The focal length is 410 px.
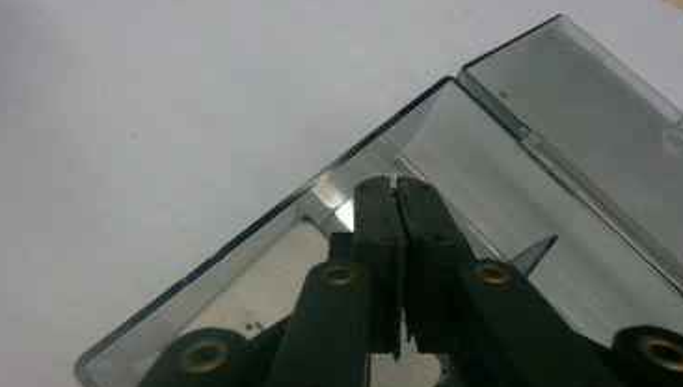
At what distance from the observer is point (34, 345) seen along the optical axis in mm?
120

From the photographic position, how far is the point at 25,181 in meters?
0.136

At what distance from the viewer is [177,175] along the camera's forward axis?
0.478ft

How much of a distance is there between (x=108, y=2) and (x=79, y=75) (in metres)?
0.038

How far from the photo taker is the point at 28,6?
16.2 centimetres

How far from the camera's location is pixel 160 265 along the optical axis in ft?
0.438

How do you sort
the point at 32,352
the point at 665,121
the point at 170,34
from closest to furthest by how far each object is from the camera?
the point at 32,352, the point at 170,34, the point at 665,121

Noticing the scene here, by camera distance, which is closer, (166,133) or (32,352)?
(32,352)

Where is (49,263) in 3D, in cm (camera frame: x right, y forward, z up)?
(-9.1, 12.8, -2.2)

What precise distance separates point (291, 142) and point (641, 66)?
0.638 feet

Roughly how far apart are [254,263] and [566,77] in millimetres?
177

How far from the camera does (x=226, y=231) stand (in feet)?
0.462

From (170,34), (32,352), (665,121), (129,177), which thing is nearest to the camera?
(32,352)

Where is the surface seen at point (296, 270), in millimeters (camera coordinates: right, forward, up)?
(-12, 113, -21)

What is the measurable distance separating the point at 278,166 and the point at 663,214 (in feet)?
0.557

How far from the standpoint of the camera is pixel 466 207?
0.520 feet

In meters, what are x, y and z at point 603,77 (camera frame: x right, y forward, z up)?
(0.134, 0.200, 0.060)

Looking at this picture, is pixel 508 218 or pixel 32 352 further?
pixel 508 218

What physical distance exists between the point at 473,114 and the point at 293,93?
0.074 m

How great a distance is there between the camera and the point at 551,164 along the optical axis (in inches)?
4.72

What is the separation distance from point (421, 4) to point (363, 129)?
8.2 cm

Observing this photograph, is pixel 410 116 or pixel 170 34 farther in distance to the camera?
pixel 170 34

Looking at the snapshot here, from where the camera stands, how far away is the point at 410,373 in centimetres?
10.1
